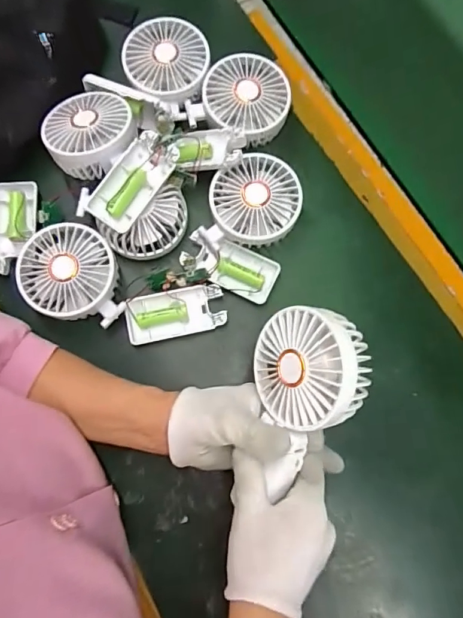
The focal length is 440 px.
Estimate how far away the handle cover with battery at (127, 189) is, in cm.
41.0
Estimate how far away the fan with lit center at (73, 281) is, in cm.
42.3
